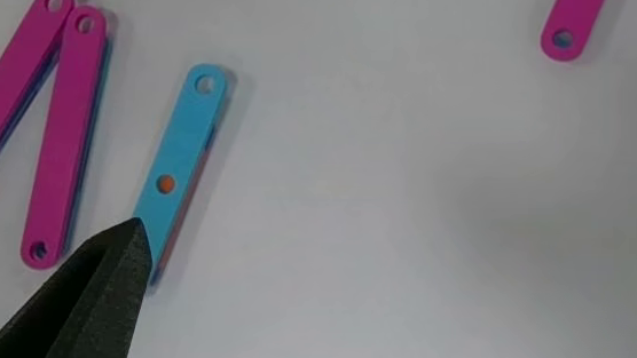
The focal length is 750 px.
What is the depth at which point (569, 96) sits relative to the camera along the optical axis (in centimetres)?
33.5

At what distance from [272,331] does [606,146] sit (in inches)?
6.81

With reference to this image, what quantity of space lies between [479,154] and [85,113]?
0.19 m

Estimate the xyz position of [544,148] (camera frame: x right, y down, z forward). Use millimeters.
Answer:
(102, -14, 333)

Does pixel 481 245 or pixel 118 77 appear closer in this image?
pixel 481 245

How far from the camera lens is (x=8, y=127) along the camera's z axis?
387 millimetres

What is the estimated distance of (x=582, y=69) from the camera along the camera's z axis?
33.6cm

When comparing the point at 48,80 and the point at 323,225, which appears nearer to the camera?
the point at 323,225

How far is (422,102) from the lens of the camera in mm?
349

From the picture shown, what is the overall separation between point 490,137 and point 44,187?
0.700ft

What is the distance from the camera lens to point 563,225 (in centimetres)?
32.4

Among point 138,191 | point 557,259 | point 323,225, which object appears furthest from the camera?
point 138,191

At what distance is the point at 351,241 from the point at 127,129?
12.5cm

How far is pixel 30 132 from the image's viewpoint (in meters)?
0.39

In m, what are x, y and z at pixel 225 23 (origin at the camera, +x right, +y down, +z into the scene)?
(-0.044, -0.074, 0.377)

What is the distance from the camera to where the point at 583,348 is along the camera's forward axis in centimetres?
31.2

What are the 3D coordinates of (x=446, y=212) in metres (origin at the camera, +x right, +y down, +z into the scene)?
(0.058, 0.015, 0.337)

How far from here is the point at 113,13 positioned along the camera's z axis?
391mm

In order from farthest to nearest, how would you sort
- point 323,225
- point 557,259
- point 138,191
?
point 138,191 → point 323,225 → point 557,259

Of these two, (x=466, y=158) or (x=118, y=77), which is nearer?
(x=466, y=158)

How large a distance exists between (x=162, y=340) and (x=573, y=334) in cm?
19.0

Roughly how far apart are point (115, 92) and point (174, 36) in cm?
4.0

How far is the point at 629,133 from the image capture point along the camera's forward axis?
0.33m
